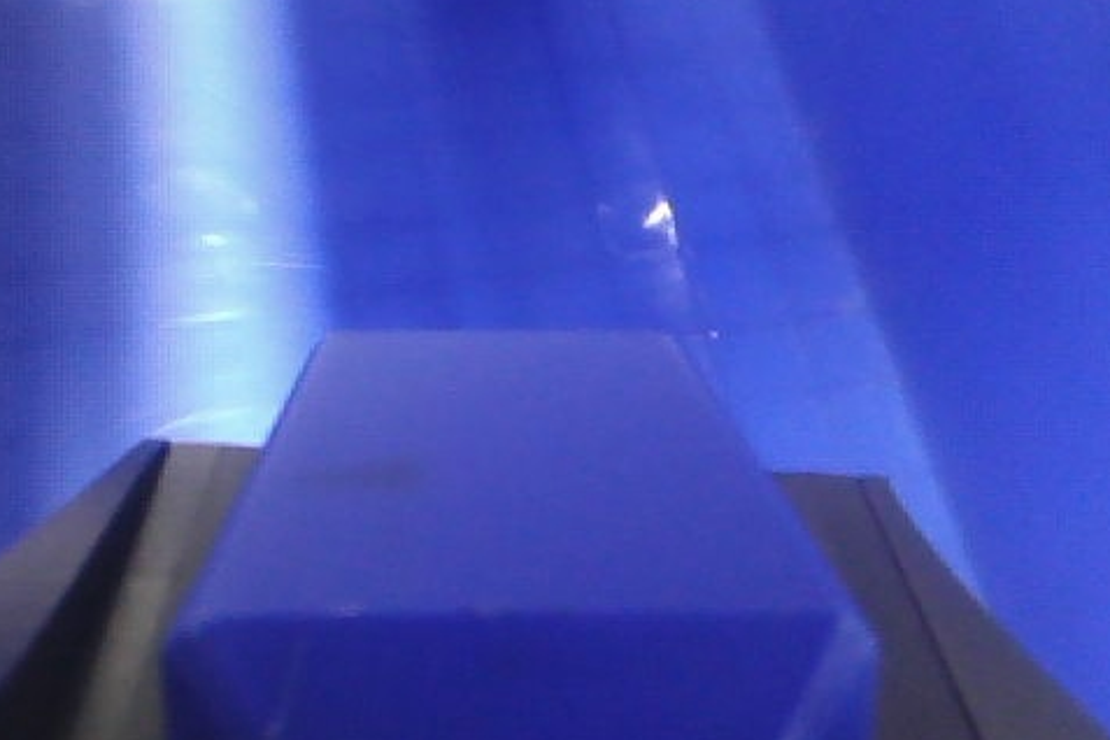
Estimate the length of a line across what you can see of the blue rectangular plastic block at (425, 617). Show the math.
True size ≈ 3.8 cm
Endpoints: (182, 617), (857, 617)
Size in pixels = 857 - 182 = 675 px
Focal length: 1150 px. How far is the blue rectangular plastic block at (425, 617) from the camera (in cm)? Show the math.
Distance = focal length · true size / size in pixels = 1150 · 3.8 / 675 = 6.5 cm
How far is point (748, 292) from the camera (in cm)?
41.1
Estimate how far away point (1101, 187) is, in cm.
29.2
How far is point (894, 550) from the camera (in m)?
0.098
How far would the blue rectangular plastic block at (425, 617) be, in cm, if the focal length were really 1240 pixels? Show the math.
Distance = focal length · true size / size in pixels = 1240 · 3.8 / 675 = 7.0 cm
